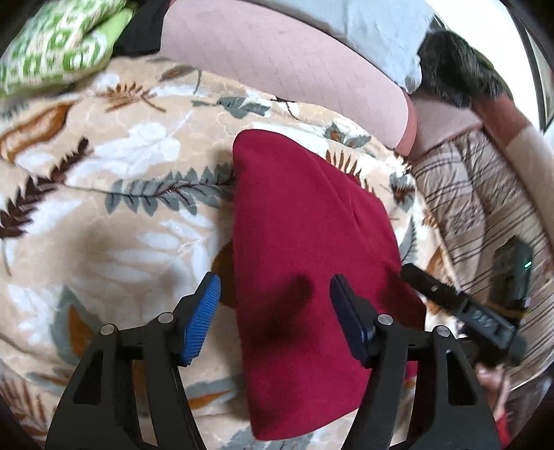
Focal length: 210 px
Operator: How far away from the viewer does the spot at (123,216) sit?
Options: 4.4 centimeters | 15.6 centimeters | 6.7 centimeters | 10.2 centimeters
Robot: 15.6 centimeters
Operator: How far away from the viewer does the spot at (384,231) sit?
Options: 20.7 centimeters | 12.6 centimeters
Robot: 20.7 centimeters
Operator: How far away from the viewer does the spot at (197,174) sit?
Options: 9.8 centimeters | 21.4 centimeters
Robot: 21.4 centimeters
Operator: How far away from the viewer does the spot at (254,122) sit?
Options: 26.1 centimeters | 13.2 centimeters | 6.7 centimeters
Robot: 26.1 centimeters
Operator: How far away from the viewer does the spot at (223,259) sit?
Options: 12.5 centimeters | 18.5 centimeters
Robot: 18.5 centimeters
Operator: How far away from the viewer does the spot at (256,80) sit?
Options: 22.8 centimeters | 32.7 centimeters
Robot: 32.7 centimeters
